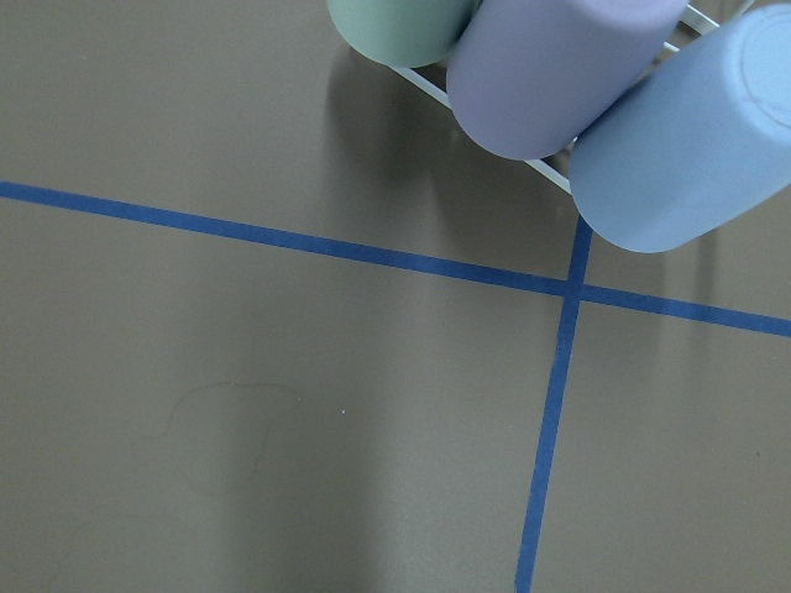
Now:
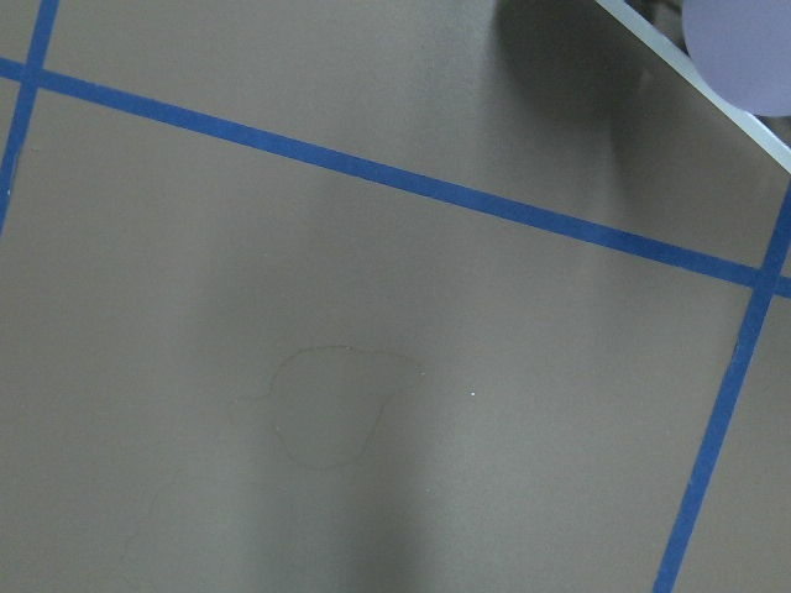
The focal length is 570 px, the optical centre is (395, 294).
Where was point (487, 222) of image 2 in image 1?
[341, 265]
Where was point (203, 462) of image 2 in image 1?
[112, 501]
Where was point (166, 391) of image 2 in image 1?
[75, 440]
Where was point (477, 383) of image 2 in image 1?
[347, 402]
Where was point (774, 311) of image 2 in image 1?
[583, 314]
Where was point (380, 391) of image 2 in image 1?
[264, 418]
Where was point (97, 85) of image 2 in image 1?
out of view
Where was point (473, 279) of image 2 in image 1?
[334, 313]
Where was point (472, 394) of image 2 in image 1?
[344, 412]
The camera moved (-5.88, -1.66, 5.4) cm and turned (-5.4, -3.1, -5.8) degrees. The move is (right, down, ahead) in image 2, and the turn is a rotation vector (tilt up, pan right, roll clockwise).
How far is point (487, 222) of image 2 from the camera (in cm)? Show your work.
In image 1: (341, 265)
Lens distortion: small
Without the rotation = (341, 265) rotated by (5.4, 3.1, 5.8) degrees = (378, 207)
Parallax in x = 378 − 487 = -109 px
Pixels from centre = 378 − 395 = -17 px
Depth = (focal length × move right − pixels from centre × move ahead) ÷ parallax = (570 × (-5.88) − (-17) × 5.4) ÷ (-109) = (-3351.6 − (-91.8)) ÷ (-109) = -3259.8 ÷ (-109) = 29.9 cm
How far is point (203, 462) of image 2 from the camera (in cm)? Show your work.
In image 1: (112, 501)
Lens distortion: small
Without the rotation = (112, 501) rotated by (5.4, 3.1, 5.8) degrees = (141, 411)
Parallax in x = 141 − 203 = -62 px
Pixels from centre = 141 − 395 = -254 px
Depth = (focal length × move right − pixels from centre × move ahead) ÷ parallax = (570 × (-5.88) − (-254) × 5.4) ÷ (-62) = (-3351.6 − (-1371.6)) ÷ (-62) = -1980 ÷ (-62) = 31.9 cm
